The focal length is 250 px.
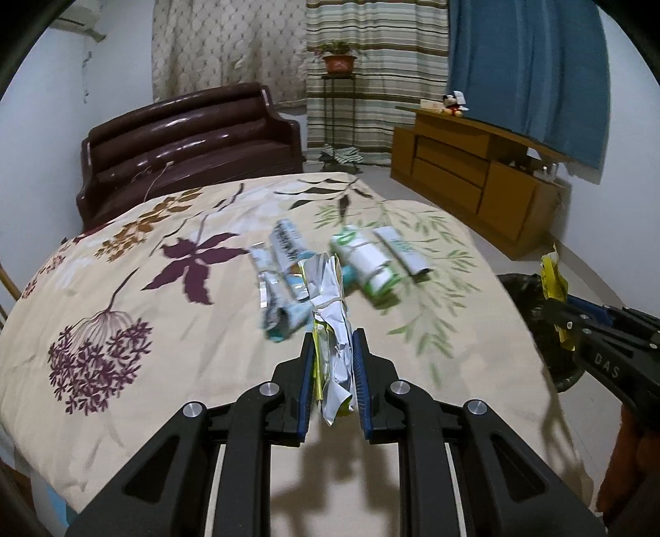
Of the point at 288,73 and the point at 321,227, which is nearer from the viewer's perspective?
the point at 321,227

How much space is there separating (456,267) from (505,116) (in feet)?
6.37

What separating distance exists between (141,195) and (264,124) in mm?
1344

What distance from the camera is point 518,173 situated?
3.280ft

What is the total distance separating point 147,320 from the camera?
18.7 centimetres

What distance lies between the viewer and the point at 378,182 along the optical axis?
2072 millimetres

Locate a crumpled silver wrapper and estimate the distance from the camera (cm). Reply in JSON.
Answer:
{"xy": [331, 301], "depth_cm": 12.8}

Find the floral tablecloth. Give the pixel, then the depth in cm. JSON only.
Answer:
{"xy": [144, 298], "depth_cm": 20.9}

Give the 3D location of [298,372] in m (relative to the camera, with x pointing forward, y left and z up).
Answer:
(0.090, 0.013, -0.036)

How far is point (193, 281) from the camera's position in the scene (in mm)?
228

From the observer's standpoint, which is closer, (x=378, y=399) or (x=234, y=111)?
(x=378, y=399)

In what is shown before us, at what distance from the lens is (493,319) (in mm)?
190

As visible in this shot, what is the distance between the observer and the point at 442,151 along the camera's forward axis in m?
1.47

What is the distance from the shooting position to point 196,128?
5.801 ft

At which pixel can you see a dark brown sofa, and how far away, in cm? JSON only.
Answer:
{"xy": [185, 140], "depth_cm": 173.8}

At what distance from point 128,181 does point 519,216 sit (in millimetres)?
2780

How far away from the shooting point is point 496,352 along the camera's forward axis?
0.17 meters

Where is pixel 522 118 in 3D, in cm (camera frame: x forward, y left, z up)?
(115.4, -135.1, 113.9)

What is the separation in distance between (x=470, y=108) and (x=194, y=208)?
2.16 meters

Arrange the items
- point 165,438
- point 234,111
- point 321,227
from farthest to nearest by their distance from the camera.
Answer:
1. point 234,111
2. point 321,227
3. point 165,438
